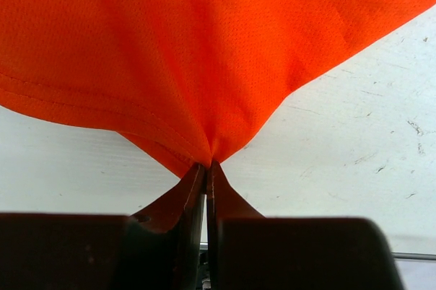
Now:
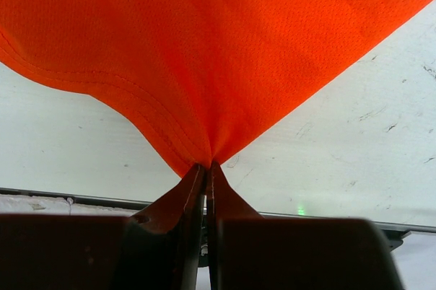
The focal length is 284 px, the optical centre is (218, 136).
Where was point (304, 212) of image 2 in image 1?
hidden
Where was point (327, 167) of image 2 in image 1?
[324, 204]
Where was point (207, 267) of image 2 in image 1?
on the gripper
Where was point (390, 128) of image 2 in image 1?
[379, 169]
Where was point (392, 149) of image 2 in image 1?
[380, 187]
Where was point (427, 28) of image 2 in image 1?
[410, 93]
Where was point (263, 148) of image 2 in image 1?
[269, 188]
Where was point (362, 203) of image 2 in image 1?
hidden
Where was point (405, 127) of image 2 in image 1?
[392, 168]
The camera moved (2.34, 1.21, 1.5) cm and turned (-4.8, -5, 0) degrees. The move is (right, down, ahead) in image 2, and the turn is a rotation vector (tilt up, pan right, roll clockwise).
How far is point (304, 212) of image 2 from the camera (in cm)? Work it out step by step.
In image 1: hidden, so can't triangulate
Estimated depth ≈ 23.3 cm
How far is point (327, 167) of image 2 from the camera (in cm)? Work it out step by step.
In image 1: (324, 204)
Lens distortion: small
Without the rotation = (324, 204) rotated by (4.8, 5, 0) degrees = (351, 181)
Disparity in x = 351 − 327 = 24 px
Pixels from centre = 351 − 218 = 133 px
Depth = (focal length × move right − pixels from centre × move ahead) ÷ disparity = (284 × 2.34 − 133 × 1.5) ÷ 24 = (664.56 − 199.5) ÷ 24 = 465.06 ÷ 24 = 19.4 cm
